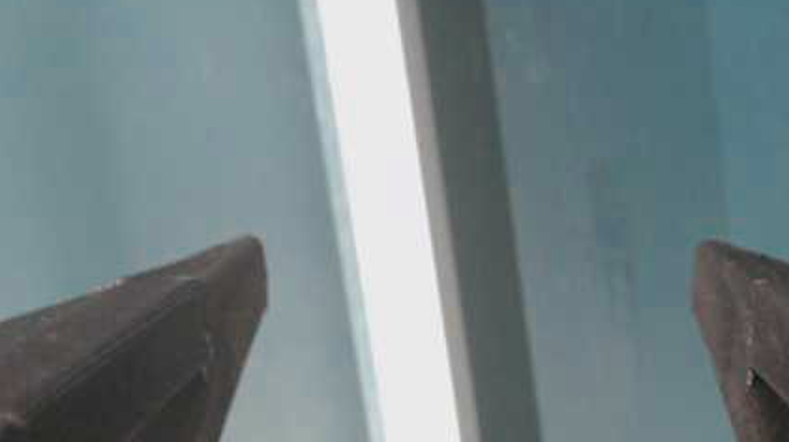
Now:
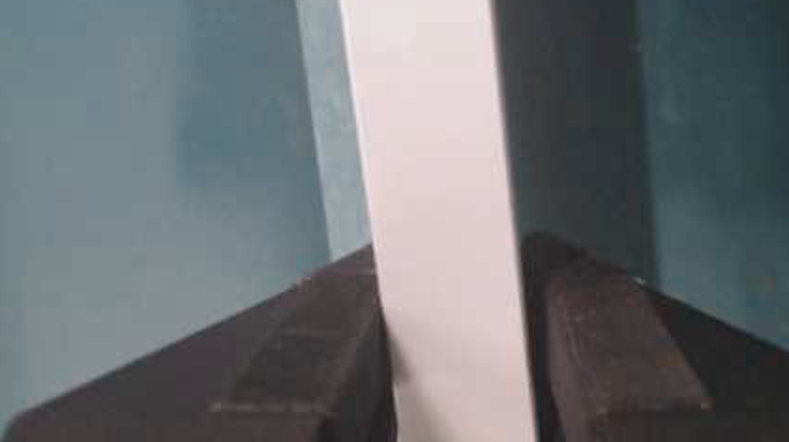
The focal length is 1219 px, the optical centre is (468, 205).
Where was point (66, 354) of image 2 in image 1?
[157, 250]
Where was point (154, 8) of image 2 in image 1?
[211, 24]
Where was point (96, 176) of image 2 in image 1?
[176, 131]
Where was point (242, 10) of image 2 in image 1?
[263, 23]
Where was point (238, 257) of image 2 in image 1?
[265, 180]
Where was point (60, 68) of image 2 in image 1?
[154, 63]
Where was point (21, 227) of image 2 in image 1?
[129, 166]
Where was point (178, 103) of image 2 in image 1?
[226, 83]
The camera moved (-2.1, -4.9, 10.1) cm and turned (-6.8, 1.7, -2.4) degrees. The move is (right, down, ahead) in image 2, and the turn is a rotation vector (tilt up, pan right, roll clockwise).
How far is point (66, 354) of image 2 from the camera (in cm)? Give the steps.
Same point in image 1: (157, 250)
Lens distortion: small
With the camera's turn undone = (157, 250) rotated by (6.8, -1.7, 2.4) degrees = (118, 91)
Shift in y = 91 - 354 = -263 px
Pixels from centre = 91 - 205 = -114 px
Depth = (focal length * move down - pixels from centre * move ahead) / shift = (1219 * (-4.9) - (-114) * 10.1) / (-263) = (-5973.1 - (-1151.4)) / (-263) = -4821.7 / (-263) = 18.3 cm
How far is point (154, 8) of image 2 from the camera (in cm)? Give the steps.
Same point in image 1: (211, 24)
Lens distortion: small
With the camera's turn undone = (211, 24) rotated by (6.8, -1.7, 2.4) degrees = (177, -141)
Shift in y = -141 - 8 = -149 px
Pixels from centre = -141 - 205 = -346 px
Depth = (focal length * move down - pixels from centre * move ahead) / shift = (1219 * (-4.9) - (-346) * 10.1) / (-149) = (-5973.1 - (-3494.6)) / (-149) = -2478.5 / (-149) = 16.6 cm
